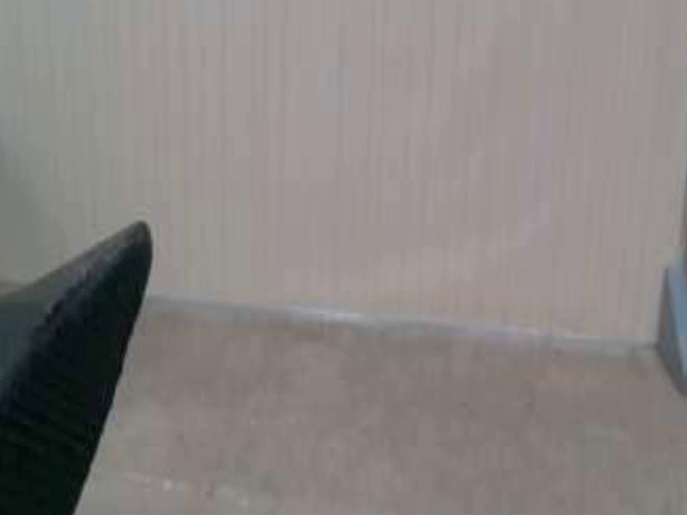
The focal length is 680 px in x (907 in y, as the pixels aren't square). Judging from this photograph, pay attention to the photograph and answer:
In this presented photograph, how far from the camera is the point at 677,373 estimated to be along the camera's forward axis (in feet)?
3.24

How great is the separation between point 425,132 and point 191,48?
0.38 meters

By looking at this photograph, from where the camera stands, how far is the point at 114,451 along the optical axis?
0.82 meters

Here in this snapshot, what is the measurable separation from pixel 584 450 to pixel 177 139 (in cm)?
71.2

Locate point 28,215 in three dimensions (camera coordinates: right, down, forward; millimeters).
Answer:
(-535, -56, 1195)

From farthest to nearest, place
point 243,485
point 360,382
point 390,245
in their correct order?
1. point 390,245
2. point 360,382
3. point 243,485

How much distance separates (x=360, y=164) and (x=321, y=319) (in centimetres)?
20.9

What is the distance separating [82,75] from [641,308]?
3.108 feet

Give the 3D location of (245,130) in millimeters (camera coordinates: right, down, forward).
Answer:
(-156, -155, 1103)

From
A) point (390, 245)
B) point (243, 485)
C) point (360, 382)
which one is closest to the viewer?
point (243, 485)

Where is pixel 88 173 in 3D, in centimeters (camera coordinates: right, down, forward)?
(-42.3, -10.7, 115.9)

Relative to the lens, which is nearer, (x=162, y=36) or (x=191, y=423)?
(x=191, y=423)

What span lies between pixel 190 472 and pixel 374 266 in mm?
448

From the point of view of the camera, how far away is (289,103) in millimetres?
1081

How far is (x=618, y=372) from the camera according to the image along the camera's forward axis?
101.7 cm

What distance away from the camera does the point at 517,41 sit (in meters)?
1.01

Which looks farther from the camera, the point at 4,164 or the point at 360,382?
the point at 4,164

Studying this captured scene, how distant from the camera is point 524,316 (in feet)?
3.69

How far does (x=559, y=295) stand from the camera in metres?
1.11

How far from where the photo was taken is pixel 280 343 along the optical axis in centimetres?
107.3

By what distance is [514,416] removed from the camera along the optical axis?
910 mm

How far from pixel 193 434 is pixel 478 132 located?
537 mm

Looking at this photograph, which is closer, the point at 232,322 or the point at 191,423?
the point at 191,423
